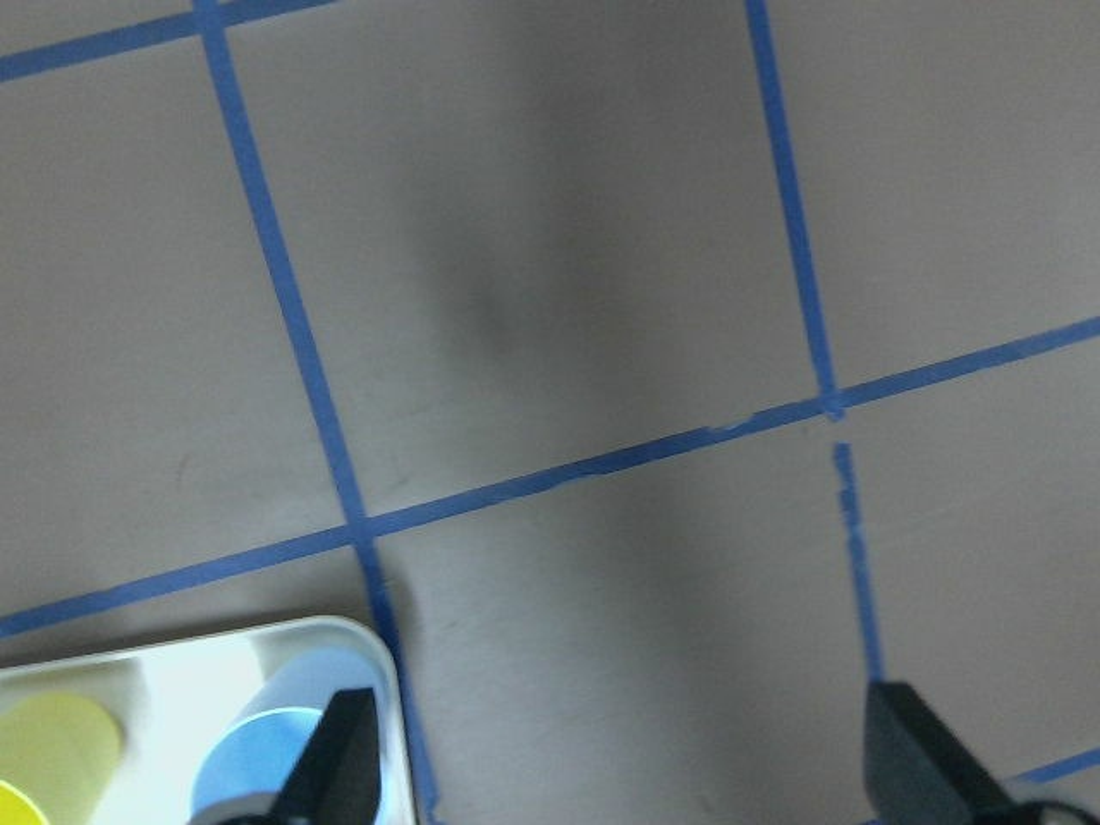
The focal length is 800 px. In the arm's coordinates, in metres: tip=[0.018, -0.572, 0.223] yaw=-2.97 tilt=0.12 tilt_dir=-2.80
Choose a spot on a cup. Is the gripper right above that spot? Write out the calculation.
Cup: at (59, 739)
Where the gripper would land: (527, 490)
Offset right in the picture ≈ -0.210 m
Offset up in the picture ≈ -0.095 m
Picture right, in the arm's axes = (cos(yaw), sin(yaw)) = (cos(-2.97), sin(-2.97)) = (-0.985, -0.171)
Picture up, in the arm's axes = (-sin(yaw), cos(yaw)) = (0.171, -0.985)
Move = offset right * picture right + offset up * picture up = -0.210 * (-0.985, -0.171) + (-0.095) * (0.171, -0.985) = (0.191, 0.129) m
New position = tip + move = (0.018, -0.572) + (0.191, 0.129) = (0.209, -0.443) m
Length of the move = sqrt(0.191^2 + 0.129^2) = 0.230 m
Lined up (within 0.02 m)? 0.230 >= 0.02, so no
